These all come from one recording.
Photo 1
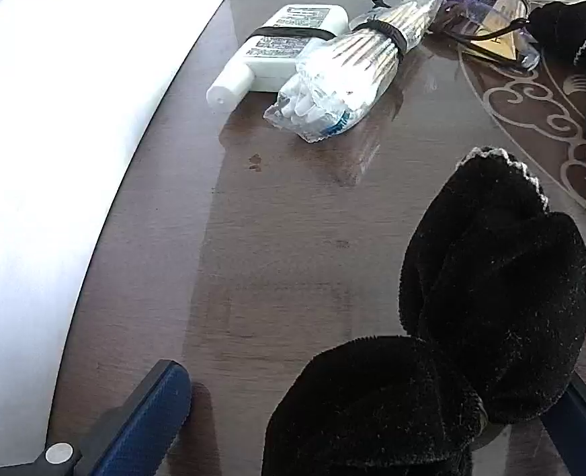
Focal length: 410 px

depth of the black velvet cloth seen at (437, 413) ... 2.5 inches
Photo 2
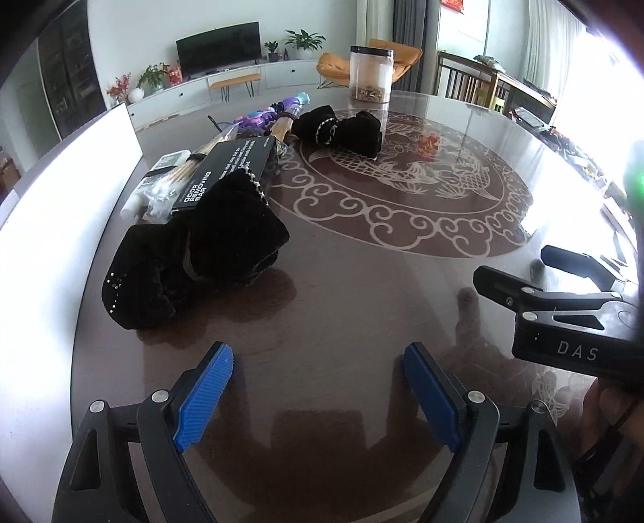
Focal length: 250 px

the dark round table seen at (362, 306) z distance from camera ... 5.5 inches
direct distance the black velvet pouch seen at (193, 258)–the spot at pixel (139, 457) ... 4.7 inches
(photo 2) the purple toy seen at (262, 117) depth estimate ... 10.3 inches
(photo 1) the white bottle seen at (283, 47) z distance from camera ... 7.1 inches
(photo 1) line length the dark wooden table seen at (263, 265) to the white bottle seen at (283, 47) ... 4.1 inches
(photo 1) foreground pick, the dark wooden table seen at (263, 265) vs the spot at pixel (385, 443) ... The spot at pixel (385, 443)
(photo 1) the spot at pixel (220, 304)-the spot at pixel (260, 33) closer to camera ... The spot at pixel (220, 304)
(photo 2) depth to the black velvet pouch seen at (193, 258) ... 4.5 inches
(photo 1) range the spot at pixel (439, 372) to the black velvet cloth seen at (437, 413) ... 0.3 inches
